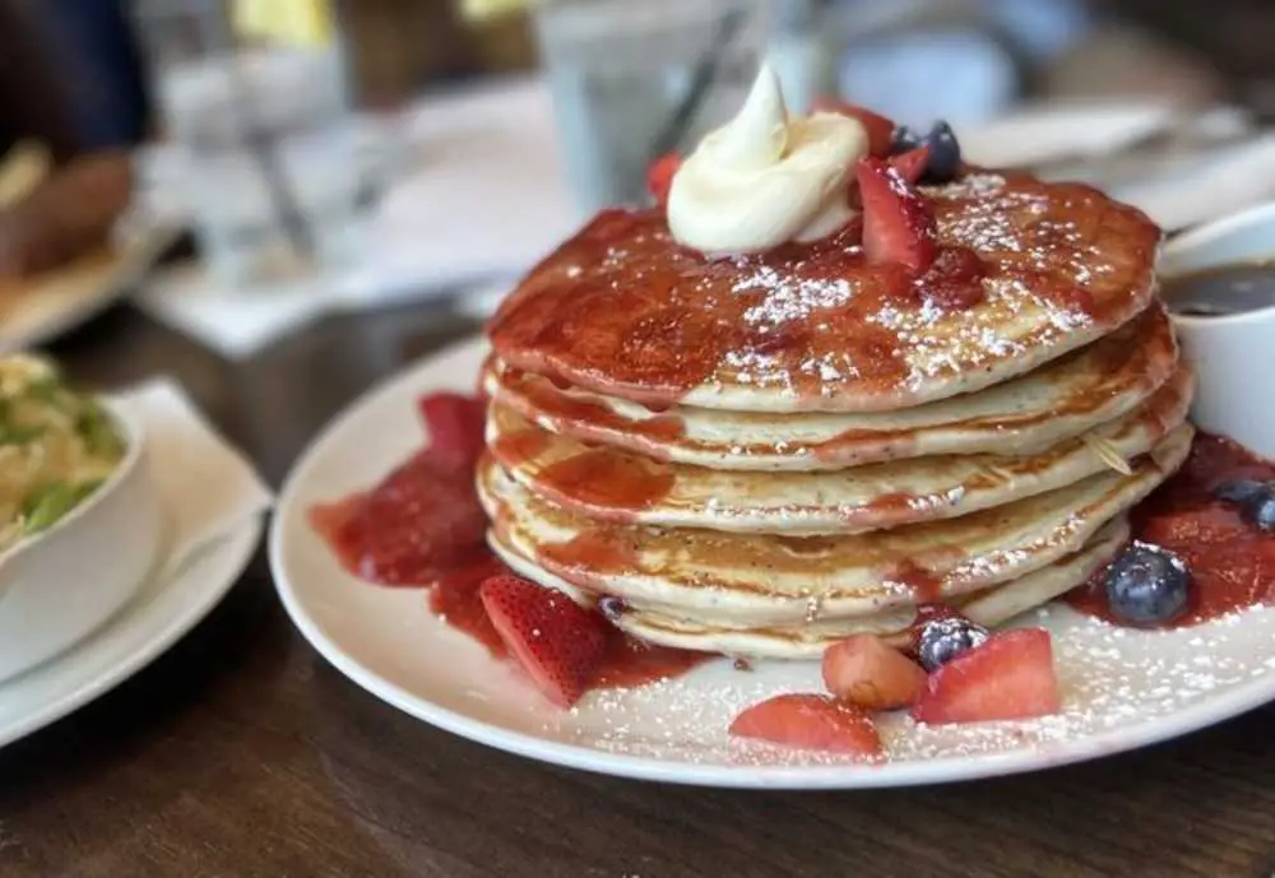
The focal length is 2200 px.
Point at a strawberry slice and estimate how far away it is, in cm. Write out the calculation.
Pixel: (995, 682)
Edges: (912, 709), (1052, 663)
Size in the image = sqrt((1052 - 912)^2 + (709 - 663)^2) = 147 px
True size: about 2.7 cm
Distance = focal length * true size / size in the image = 2200 * 2.7 / 147 = 40.4 cm
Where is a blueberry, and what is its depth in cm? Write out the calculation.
Pixel: (1146, 584)
Edges: (1107, 594), (1190, 575)
Size in the image = sqrt((1190 - 1107)^2 + (594 - 575)^2) = 85 px
True size: about 1.7 cm
Distance = focal length * true size / size in the image = 2200 * 1.7 / 85 = 44.0 cm
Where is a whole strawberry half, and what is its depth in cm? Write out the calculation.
Pixel: (810, 725)
Edges: (736, 716), (880, 737)
Size in the image = sqrt((880 - 736)^2 + (737 - 716)^2) = 146 px
True size: about 2.7 cm
Distance = focal length * true size / size in the image = 2200 * 2.7 / 146 = 40.7 cm
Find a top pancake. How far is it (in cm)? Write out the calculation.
Pixel: (830, 306)
Edges: (494, 342), (1151, 270)
Size in the image = sqrt((1151 - 494)^2 + (342 - 270)^2) = 661 px
True size: about 13.3 cm
Distance = focal length * true size / size in the image = 2200 * 13.3 / 661 = 44.3 cm
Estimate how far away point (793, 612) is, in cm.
43.3
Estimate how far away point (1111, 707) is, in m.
0.402
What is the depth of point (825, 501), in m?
0.432
